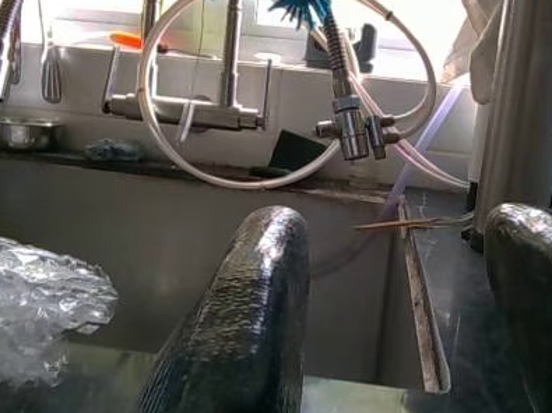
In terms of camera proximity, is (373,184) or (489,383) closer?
(489,383)

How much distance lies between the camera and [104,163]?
67.2 cm

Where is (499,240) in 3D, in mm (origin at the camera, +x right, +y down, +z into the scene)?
(38, 6, 93)

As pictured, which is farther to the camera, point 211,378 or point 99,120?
point 99,120

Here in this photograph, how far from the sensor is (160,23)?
64.1 cm

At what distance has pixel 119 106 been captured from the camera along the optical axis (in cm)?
66.6

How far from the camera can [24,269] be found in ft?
0.670

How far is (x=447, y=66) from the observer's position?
62.3cm

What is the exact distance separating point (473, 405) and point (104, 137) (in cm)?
60.9

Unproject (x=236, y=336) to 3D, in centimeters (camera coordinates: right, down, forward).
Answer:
(-0.4, 1.4, 6.3)

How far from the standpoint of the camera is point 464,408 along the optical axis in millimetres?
197

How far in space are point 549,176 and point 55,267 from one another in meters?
0.318

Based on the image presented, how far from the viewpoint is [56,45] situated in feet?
2.369

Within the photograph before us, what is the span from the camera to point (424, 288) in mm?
324

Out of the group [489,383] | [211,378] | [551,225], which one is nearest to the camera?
[211,378]

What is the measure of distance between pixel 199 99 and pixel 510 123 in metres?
0.408

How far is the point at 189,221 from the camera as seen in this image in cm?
65.9

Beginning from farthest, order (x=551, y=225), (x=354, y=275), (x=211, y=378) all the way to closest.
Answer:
(x=354, y=275) > (x=551, y=225) > (x=211, y=378)

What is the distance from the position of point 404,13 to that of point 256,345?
65.8 cm

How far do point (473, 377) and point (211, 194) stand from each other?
461 mm

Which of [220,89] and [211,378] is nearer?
[211,378]

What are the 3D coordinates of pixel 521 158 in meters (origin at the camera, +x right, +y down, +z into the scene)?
(0.175, -0.035, 0.382)
